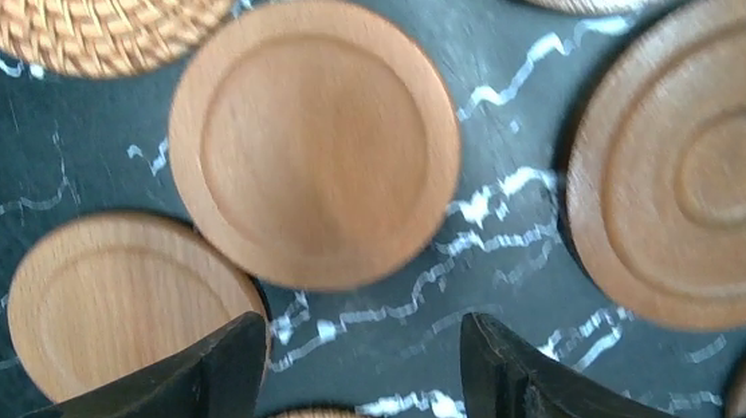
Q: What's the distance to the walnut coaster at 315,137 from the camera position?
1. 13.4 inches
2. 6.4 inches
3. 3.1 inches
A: 2. 6.4 inches
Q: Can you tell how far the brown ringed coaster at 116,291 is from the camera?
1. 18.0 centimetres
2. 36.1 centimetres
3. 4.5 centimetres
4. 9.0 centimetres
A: 1. 18.0 centimetres
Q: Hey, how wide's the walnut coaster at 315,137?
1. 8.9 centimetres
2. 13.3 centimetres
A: 1. 8.9 centimetres
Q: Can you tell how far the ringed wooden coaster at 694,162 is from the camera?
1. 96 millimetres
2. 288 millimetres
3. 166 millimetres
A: 3. 166 millimetres
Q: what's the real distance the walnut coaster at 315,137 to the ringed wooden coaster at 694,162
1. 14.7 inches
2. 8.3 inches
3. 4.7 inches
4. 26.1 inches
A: 3. 4.7 inches
